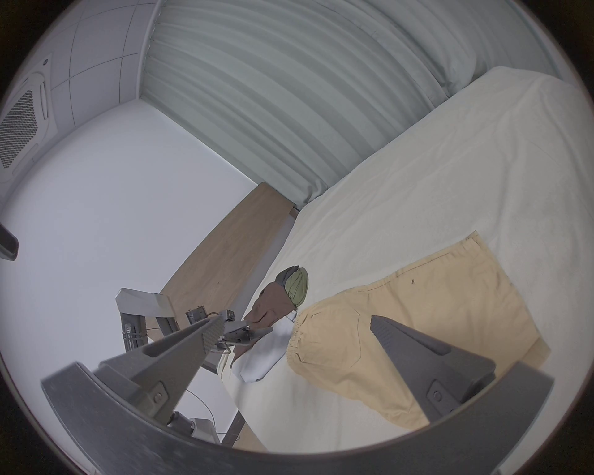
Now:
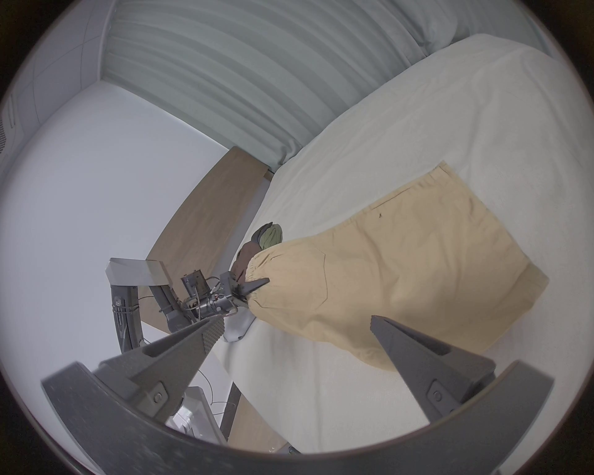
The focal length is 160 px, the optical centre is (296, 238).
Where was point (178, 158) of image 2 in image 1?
[208, 188]
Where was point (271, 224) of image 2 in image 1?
[297, 267]
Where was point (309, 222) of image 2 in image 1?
[338, 274]
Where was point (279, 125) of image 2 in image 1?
[307, 166]
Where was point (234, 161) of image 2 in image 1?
[262, 196]
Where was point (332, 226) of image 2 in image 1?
[363, 284]
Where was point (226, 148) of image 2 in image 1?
[255, 183]
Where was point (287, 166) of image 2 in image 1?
[313, 205]
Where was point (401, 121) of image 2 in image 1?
[431, 176]
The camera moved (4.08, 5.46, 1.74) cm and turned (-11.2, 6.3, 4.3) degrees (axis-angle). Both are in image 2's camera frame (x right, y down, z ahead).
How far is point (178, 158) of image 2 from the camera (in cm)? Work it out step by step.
Match in image 1: (208, 188)
Lens distortion: too large to triangulate
Estimated depth ≈ 101.7 cm
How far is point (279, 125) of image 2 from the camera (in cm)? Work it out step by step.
Match in image 1: (307, 166)
Lens distortion: too large to triangulate
Estimated depth ≈ 111.0 cm
